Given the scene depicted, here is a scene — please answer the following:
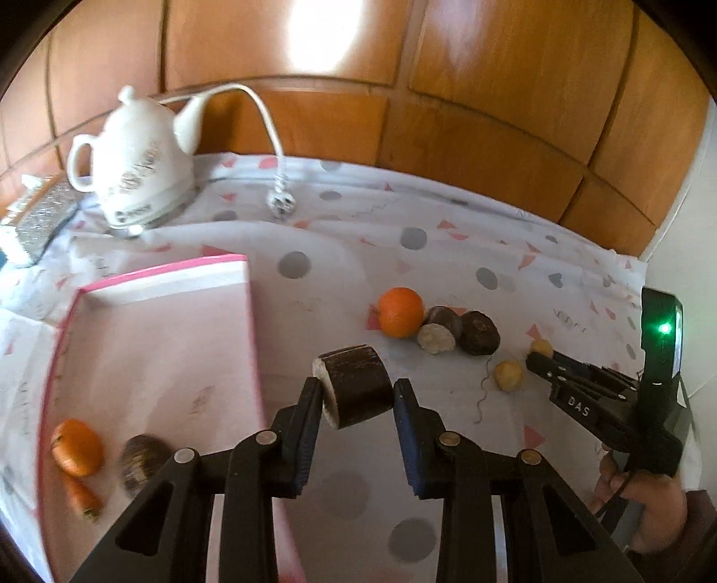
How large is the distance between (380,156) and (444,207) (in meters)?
0.126

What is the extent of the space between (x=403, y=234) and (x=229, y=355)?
21.4cm

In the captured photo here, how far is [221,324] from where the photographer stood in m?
0.194

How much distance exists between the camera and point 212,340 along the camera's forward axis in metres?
0.185

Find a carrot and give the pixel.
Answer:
[83, 496]

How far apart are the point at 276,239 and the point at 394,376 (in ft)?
0.553

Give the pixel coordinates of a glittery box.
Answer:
(43, 220)

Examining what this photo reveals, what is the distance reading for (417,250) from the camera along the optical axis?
0.295 metres

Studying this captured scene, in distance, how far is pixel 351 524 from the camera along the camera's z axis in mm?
124

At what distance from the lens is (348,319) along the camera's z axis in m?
0.220

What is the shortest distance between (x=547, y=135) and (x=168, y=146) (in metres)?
0.554

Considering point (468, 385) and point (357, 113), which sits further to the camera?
point (357, 113)

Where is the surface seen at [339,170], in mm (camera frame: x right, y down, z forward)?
(-25, -203, 354)

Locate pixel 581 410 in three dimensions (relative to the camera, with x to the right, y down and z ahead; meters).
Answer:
(0.146, 0.063, 0.125)

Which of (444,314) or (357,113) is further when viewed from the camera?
(357,113)

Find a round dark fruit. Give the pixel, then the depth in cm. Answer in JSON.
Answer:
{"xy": [481, 332], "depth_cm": 21.3}

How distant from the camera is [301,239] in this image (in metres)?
0.257

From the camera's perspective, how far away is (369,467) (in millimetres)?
149

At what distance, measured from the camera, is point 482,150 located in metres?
0.349

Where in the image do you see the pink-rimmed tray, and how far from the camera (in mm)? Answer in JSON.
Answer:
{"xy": [161, 274], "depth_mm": 191}

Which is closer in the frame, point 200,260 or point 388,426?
point 388,426

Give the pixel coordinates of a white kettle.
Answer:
(135,166)
